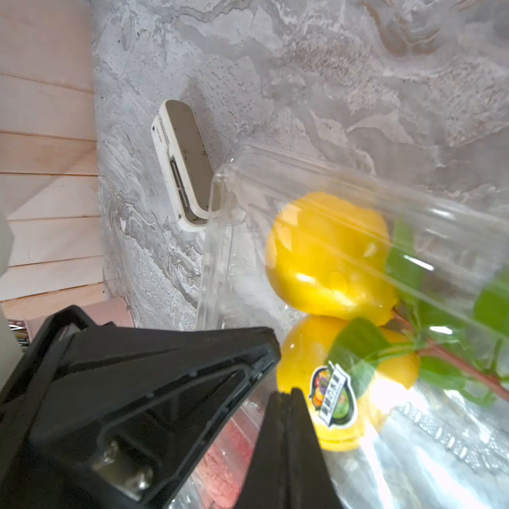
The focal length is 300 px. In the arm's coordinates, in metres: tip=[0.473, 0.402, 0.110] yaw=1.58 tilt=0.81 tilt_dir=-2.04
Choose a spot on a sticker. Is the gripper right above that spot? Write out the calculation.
Sticker: at (334, 399)
Spot straight below the gripper: (335, 374)
Offset right in the image ≈ 0.000 m
Offset up in the image ≈ -0.009 m
Image right, in the arm's axes = (cos(yaw), sin(yaw)) = (cos(1.58), sin(1.58)) = (-0.009, 1.000)
Image up, in the arm's axes = (-sin(yaw), cos(yaw)) = (-1.000, -0.009)
Move = offset right × image right + offset up × image up = 0.000 × (-0.009, 1.000) + (-0.009) × (-1.000, -0.009) = (0.009, 0.000) m
New position = tip + move = (0.473, 0.402) + (0.009, 0.000) = (0.482, 0.402) m
Length of the move = √(0.009² + 0.000²) = 0.009 m
Lined up (within 0.02 m)? 0.009 < 0.02, so yes
